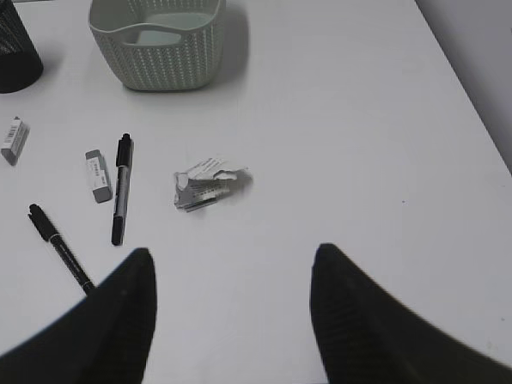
the pale green perforated plastic basket near (160, 45) in-plane TCP correction ... 7.2 cm to the left / 2.7 cm up.
the small white waste paper near (209, 180) lateral offset from the gripper axis ... 2.0 cm to the left.
measured fingertip distance to the pen near (125, 148) ... 36.0 cm.
distance from camera to the small white waste paper near (209, 180) ... 40.8 cm.
